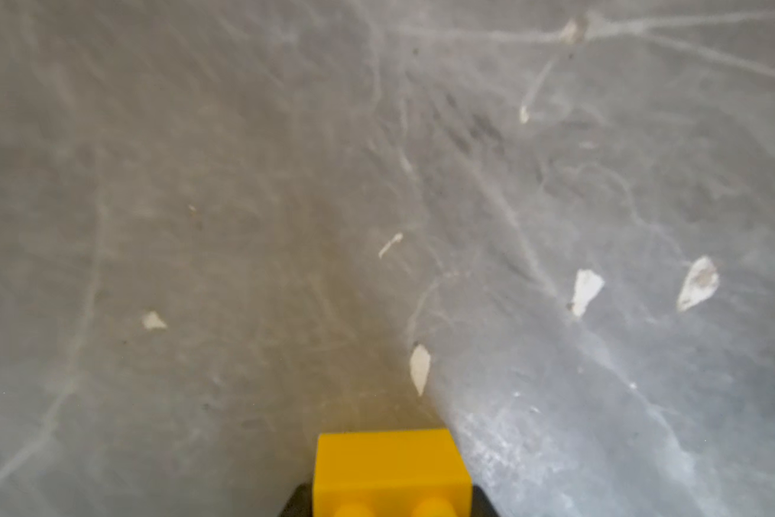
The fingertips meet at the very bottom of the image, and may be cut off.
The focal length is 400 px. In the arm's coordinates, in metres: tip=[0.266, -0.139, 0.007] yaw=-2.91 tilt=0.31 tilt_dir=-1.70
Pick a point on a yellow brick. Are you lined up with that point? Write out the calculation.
Yellow brick: pixel (392, 490)
Spot straight below the gripper: (382, 508)
Error right in the picture ≈ 0.001 m
Error up in the picture ≈ 0.014 m
Picture right, in the arm's axes = (cos(yaw), sin(yaw)) = (cos(-2.91), sin(-2.91)) = (-0.973, -0.230)
Picture up, in the arm's axes = (-sin(yaw), cos(yaw)) = (0.230, -0.973)
Move = error right × picture right + error up × picture up = 0.001 × (-0.973, -0.230) + 0.014 × (0.230, -0.973) = (0.002, -0.014) m
Target = tip + move = (0.266, -0.139) + (0.002, -0.014) = (0.268, -0.153) m
Distance to move = √(0.002² + (-0.014)²) = 0.014 m
Lined up (within 0.02 m)? 0.014 < 0.02, so yes
